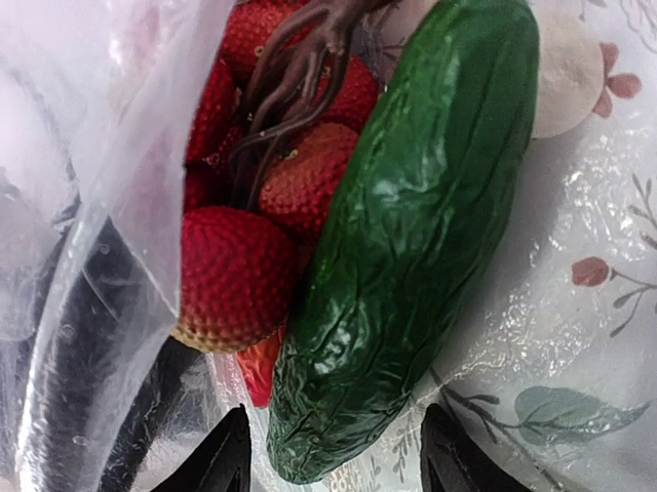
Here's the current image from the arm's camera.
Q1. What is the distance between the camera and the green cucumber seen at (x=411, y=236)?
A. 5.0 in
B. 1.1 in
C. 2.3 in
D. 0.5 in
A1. C.

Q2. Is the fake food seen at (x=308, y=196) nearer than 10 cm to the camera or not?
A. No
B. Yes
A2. B.

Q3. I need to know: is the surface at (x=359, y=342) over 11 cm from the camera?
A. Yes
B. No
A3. B.

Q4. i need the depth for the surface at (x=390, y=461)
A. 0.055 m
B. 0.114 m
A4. B.

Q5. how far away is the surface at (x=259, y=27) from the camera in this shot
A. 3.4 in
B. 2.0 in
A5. A.

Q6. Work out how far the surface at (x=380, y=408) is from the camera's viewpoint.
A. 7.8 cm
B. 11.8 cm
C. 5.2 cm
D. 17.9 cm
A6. A.

